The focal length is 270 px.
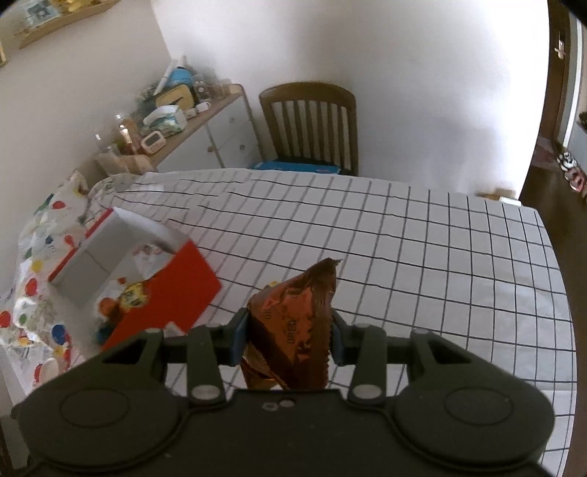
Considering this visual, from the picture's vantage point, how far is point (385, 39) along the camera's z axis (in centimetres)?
68.9

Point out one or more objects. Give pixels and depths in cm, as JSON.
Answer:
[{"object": "brown snack bag", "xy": [294, 326], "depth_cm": 11.0}]

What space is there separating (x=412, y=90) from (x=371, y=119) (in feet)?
0.704

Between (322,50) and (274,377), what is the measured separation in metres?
1.068

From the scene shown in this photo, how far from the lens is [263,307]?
11.8 centimetres

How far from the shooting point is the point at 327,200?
18.73 inches

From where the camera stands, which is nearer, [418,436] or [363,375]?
[418,436]

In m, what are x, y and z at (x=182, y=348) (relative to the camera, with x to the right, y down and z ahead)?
(-0.036, 0.034, 0.084)

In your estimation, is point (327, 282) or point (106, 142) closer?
point (327, 282)

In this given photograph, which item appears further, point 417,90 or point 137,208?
point 417,90

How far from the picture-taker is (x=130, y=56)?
789 mm

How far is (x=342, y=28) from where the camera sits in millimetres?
712

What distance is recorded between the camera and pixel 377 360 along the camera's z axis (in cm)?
7.0

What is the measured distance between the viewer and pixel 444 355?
0.233 feet

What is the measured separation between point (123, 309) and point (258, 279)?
20.6cm

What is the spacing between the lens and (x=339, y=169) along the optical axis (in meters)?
1.030

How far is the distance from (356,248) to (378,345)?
32.5 cm

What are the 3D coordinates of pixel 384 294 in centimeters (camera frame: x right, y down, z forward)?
(12.5, 5.8, 33.6)
